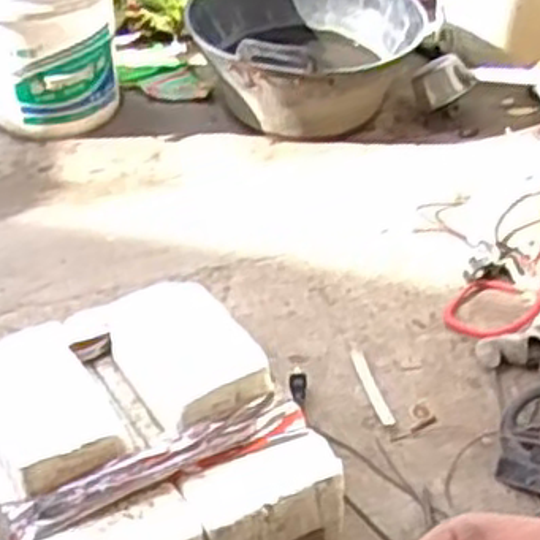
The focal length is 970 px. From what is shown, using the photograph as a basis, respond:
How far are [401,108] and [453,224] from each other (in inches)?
14.35

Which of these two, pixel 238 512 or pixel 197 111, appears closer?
pixel 238 512

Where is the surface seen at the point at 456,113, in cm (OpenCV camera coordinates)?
(28.9, -24.1, 151.6)

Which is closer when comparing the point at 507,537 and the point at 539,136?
the point at 507,537

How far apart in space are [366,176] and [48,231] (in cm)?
43.1

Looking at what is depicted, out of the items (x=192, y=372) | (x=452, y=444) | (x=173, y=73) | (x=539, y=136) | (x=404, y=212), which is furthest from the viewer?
(x=173, y=73)

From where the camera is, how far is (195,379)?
822 mm

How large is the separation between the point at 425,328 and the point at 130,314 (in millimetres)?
370

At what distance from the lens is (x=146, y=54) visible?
1.638m

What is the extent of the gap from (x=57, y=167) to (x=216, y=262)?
0.366 metres

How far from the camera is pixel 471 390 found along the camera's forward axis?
1.015 m

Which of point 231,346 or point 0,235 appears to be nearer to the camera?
point 231,346

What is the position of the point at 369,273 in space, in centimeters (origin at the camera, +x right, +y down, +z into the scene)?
(11.9, 0.4, 115.7)

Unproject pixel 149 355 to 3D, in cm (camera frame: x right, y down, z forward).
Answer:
(-10.5, 7.5, 84.7)

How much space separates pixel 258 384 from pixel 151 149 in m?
0.739

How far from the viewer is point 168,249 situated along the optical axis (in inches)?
47.85

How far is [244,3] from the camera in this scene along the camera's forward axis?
1576 millimetres

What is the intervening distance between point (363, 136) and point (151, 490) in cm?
85.3

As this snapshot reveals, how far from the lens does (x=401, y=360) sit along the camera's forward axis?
41.42 inches

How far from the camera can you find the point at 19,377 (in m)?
0.815

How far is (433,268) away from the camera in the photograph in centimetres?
116.0

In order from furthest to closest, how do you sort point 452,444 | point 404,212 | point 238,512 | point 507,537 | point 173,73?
point 173,73
point 404,212
point 452,444
point 238,512
point 507,537

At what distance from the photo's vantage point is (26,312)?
111.3 centimetres
